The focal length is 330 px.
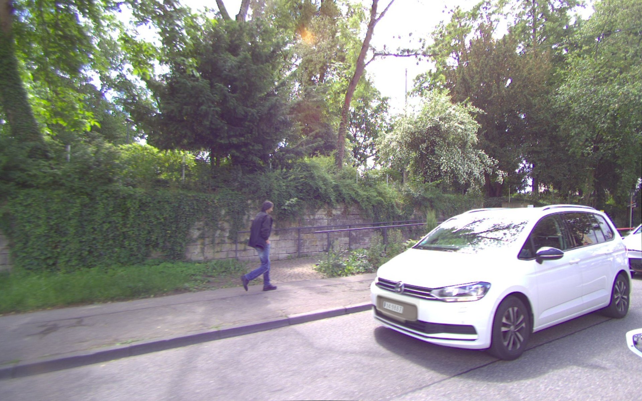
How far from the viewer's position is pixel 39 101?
8132 mm

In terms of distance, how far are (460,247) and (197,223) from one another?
6612 millimetres

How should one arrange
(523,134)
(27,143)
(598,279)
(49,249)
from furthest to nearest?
(523,134), (27,143), (49,249), (598,279)

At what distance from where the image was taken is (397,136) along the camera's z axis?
14.2m

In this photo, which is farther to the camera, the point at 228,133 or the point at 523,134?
the point at 523,134

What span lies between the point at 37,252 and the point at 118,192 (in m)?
1.81

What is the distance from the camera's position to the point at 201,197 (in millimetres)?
8473

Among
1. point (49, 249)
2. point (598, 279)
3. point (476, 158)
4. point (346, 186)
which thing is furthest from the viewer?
point (476, 158)

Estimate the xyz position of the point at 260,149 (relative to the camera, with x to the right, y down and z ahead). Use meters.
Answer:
(-1.99, -1.63, 10.38)

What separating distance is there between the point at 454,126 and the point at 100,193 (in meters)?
12.8

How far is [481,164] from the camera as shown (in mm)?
17161

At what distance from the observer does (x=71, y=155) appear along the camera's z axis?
7.31m

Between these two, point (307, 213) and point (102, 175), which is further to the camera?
point (307, 213)

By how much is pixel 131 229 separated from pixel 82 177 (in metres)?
1.44

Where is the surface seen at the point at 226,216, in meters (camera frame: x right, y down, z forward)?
(-2.59, 0.36, 8.83)

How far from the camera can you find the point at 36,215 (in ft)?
21.9

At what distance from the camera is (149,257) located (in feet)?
25.0

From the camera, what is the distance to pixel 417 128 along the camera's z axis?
602 inches

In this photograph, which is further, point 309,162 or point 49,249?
point 309,162

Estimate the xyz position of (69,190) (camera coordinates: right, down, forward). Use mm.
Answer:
(-5406, -253, 6997)

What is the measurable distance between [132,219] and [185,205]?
121cm

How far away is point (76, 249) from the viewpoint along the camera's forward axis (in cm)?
691

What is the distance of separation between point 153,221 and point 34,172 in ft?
7.84
